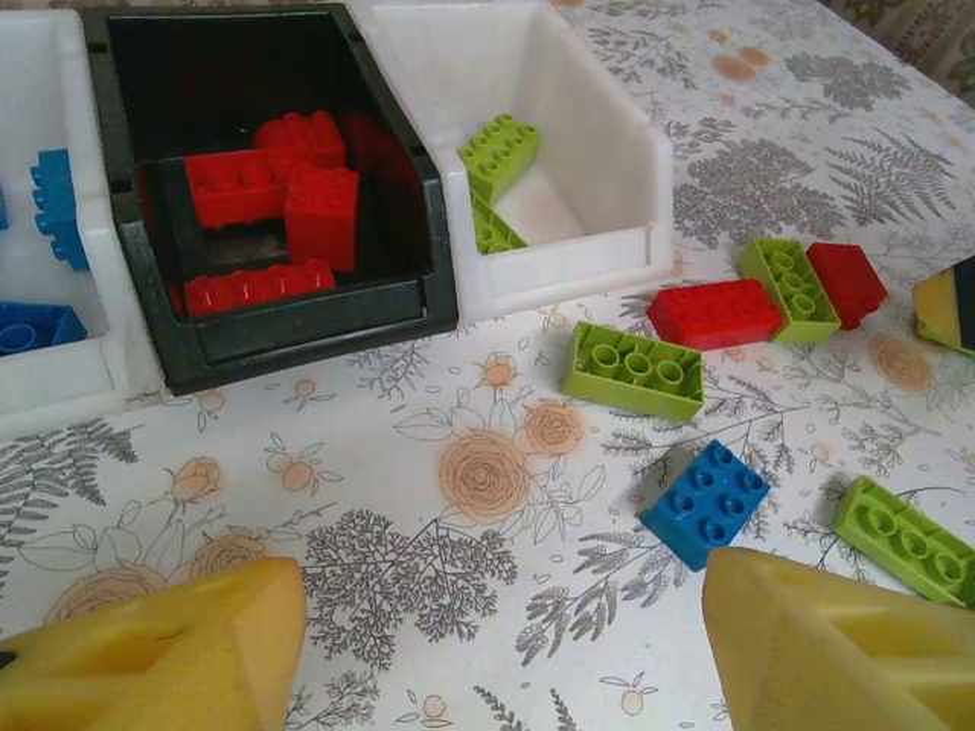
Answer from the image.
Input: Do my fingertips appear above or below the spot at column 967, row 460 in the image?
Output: below
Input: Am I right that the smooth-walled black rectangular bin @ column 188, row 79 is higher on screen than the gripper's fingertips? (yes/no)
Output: yes
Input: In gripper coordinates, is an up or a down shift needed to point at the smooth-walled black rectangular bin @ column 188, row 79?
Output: up
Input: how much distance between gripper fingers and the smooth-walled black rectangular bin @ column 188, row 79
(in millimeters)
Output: 311 millimeters
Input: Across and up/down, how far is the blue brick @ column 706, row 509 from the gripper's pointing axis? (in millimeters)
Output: right 87 millimeters; down 90 millimeters
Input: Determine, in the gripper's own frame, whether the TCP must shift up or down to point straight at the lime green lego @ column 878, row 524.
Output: down
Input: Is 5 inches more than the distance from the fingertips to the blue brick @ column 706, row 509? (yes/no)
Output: no
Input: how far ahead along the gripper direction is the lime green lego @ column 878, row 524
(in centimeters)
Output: 14.5 centimeters
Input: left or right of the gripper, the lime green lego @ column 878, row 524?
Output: right
